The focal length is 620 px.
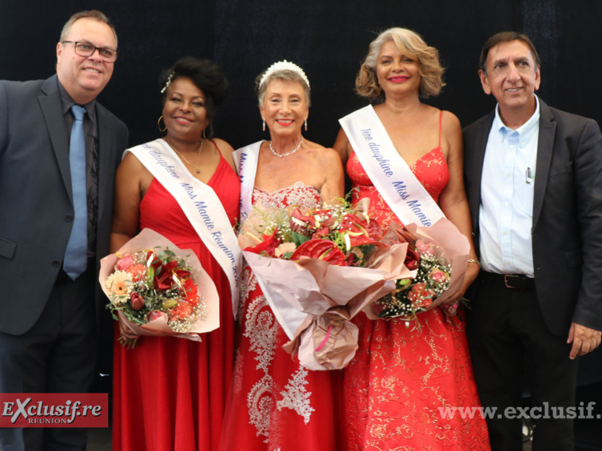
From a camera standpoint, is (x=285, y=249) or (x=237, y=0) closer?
(x=285, y=249)

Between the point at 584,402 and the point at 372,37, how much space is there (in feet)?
6.64

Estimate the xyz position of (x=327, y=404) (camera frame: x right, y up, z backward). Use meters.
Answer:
(0.09, -0.60, -2.10)

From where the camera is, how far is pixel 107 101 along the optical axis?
9.44 feet

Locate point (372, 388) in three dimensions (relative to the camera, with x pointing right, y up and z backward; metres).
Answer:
(0.23, -0.52, -2.00)

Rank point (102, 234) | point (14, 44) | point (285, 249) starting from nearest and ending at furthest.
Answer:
point (285, 249), point (102, 234), point (14, 44)

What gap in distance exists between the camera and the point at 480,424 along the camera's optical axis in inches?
81.9

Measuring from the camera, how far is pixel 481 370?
7.11 ft

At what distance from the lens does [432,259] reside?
1936 mm

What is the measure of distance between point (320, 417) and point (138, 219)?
0.98 meters

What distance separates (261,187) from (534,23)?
63.9 inches

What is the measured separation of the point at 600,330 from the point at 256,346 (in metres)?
1.15

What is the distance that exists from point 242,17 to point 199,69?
2.14 ft

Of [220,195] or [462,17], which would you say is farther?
[462,17]

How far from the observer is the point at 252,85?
297 centimetres

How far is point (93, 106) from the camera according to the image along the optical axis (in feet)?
7.39

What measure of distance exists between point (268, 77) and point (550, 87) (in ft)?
4.84

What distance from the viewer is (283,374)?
213 cm

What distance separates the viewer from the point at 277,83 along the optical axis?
234 centimetres

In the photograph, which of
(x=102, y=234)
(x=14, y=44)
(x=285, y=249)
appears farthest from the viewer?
(x=14, y=44)

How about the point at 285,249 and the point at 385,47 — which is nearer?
the point at 285,249

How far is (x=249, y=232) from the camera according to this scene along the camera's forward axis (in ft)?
6.36

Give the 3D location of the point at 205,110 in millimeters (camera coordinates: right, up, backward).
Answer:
(-368, 442, -2398)
